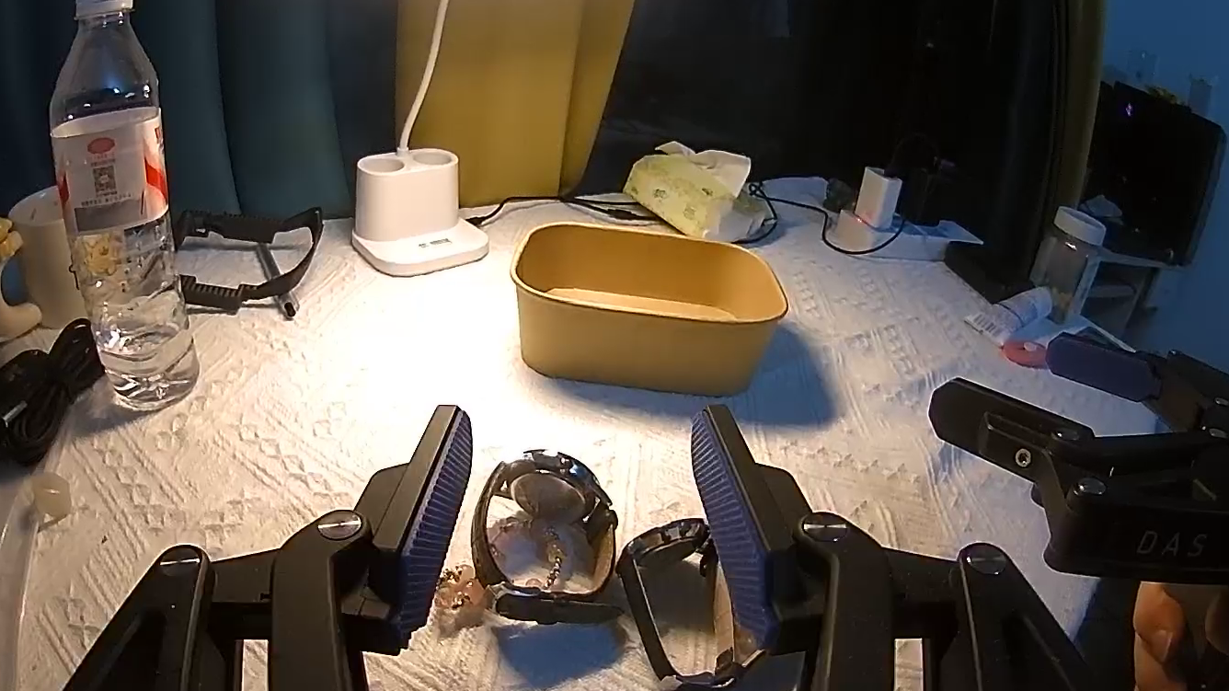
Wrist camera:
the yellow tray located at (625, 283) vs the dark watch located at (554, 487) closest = the dark watch
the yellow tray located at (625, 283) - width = 5.7 inches
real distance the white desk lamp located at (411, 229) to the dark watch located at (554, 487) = 11.9 inches
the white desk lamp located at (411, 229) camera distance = 18.0 inches
